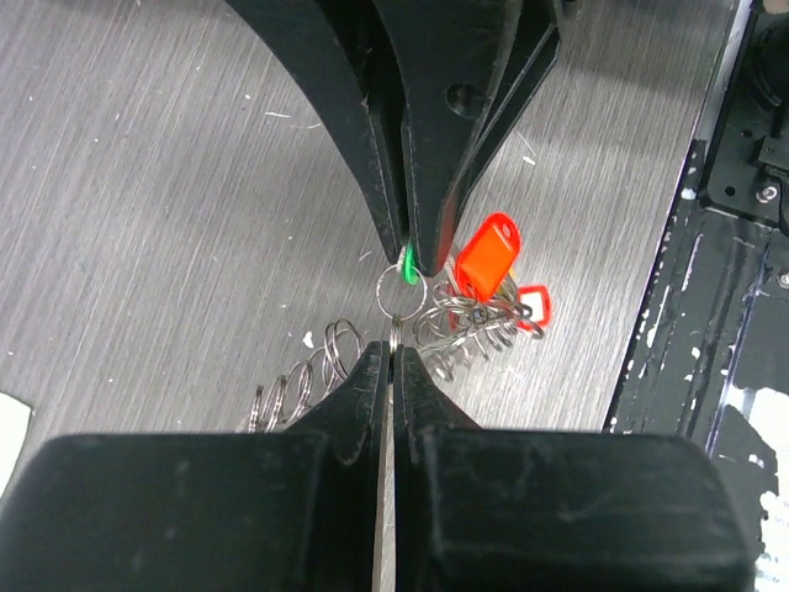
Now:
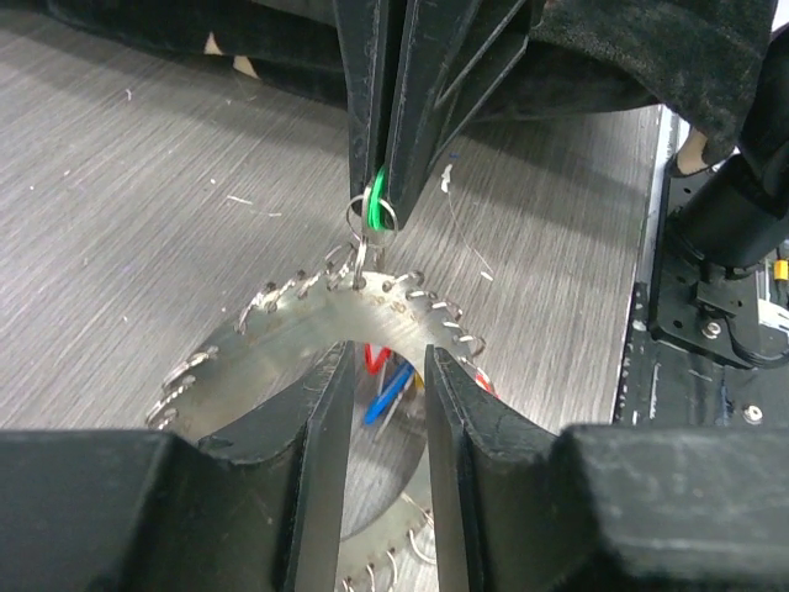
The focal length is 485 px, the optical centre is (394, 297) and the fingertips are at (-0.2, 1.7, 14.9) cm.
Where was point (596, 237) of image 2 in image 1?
[655, 87]
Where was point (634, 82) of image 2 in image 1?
out of view
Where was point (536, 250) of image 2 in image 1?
[584, 119]
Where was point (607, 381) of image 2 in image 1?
[644, 259]
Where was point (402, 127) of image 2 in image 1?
[421, 221]
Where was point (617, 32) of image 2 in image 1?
out of view
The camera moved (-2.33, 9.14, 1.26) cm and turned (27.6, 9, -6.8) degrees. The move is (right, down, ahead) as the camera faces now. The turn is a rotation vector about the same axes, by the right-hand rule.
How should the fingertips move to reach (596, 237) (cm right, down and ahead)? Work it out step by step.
In image 1: (655, 87)
Lens distortion: small
With the camera's turn undone = (655, 87) rotated by (-27.6, -9, 6.8) degrees = (556, 361)
Disparity in y = 361 - 237 = 124 px
Pixels from centre = 361 - 297 = 64 px
Depth = (focal length * move down - pixels from centre * move ahead) / disparity = (485 * 9.14 - 64 * 1.26) / 124 = (4432.9 - 80.64) / 124 = 4352.26 / 124 = 35.1 cm
Right of the camera = (x - centre x) * depth / focal length = (596 - 394) * 35.1 / 485 = 14.6 cm
Down from the camera = (y - centre y) * depth / focal length = (237 - 297) * 35.1 / 485 = -4.3 cm
From the fingertips = (right, down, depth) - fingertips = (14.6, -4.3, 35.1) - (-0.2, 1.7, 14.9) = (14.8, -6.0, 20.2) cm
Would the fingertips close on that exact spot? no
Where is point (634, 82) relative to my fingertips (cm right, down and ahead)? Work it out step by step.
In image 1: out of view, so can't triangulate
Depth ~ 30.5 cm
Right of the camera ~ 15.3 cm
Down from the camera ~ -13.8 cm
From the fingertips = (right, down, depth) - fingertips = (15.3, -13.8, 30.5) - (-0.2, 1.7, 14.9) = (15.5, -15.5, 15.6) cm
Would the fingertips close on that exact spot? no
